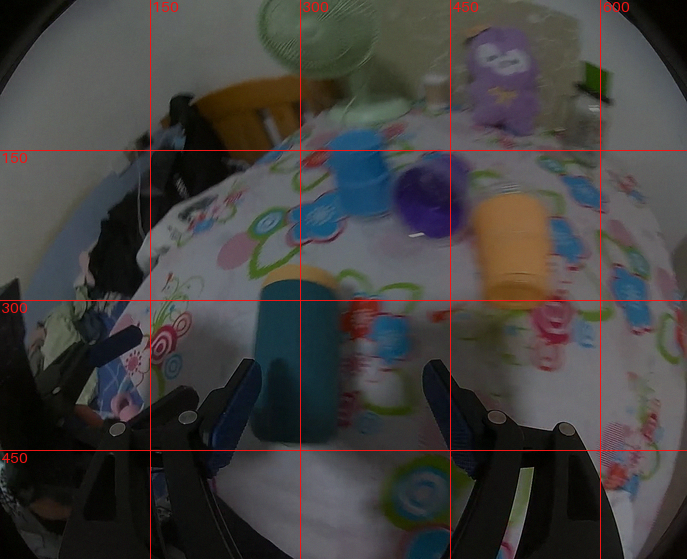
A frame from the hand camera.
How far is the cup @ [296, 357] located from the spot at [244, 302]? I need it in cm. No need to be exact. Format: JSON {"answer_cm": 13}
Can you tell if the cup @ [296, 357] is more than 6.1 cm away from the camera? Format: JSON {"answer": true}
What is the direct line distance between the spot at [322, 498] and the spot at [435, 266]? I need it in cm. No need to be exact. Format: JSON {"answer_cm": 20}
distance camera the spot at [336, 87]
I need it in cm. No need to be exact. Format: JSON {"answer_cm": 52}
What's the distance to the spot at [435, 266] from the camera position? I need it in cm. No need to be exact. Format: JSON {"answer_cm": 22}
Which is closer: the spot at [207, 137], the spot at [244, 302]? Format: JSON {"answer": "spot at [244, 302]"}
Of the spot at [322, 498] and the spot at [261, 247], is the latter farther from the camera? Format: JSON {"answer": true}
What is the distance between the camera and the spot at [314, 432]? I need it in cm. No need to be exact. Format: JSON {"answer_cm": 13}
